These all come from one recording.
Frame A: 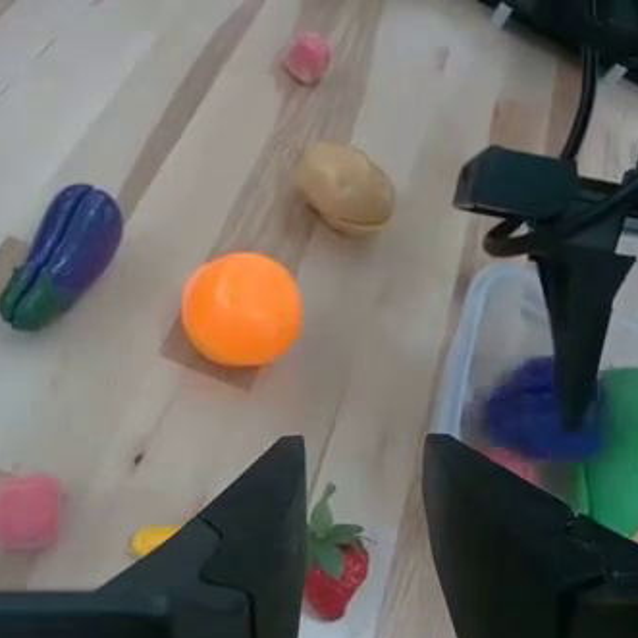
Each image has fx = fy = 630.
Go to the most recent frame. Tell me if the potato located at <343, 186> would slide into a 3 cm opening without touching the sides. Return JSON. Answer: {"answer": false}
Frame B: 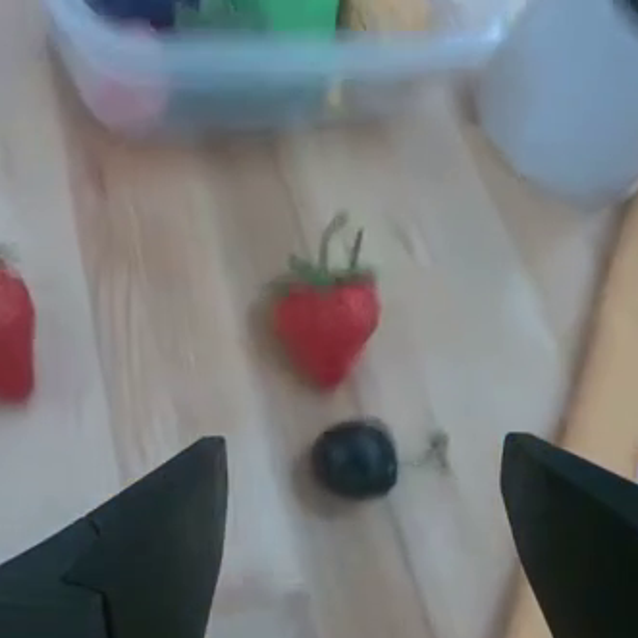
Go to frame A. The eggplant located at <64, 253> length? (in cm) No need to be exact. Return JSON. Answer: {"answer_cm": 7}
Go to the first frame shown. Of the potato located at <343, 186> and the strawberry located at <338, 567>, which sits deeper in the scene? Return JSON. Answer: {"answer": "potato"}
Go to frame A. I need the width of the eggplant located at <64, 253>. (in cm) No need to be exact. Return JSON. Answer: {"answer_cm": 3}
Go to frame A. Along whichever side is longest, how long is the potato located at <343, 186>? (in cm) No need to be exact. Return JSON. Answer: {"answer_cm": 6}
